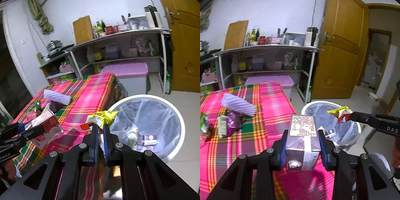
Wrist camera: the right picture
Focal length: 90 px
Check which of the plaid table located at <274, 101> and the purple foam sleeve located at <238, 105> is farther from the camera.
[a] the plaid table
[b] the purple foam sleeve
a
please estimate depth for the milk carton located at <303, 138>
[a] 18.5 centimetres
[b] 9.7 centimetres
b
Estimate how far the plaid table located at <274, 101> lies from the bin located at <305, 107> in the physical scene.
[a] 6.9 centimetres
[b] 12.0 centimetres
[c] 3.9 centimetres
b
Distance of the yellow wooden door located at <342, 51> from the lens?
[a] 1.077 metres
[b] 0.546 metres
a
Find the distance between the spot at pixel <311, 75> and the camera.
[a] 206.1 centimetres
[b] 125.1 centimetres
b
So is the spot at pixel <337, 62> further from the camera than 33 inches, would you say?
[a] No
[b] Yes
b
